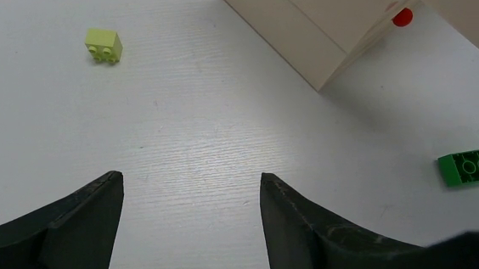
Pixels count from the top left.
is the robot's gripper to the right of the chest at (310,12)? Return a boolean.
false
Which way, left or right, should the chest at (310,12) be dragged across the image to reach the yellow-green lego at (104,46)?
left
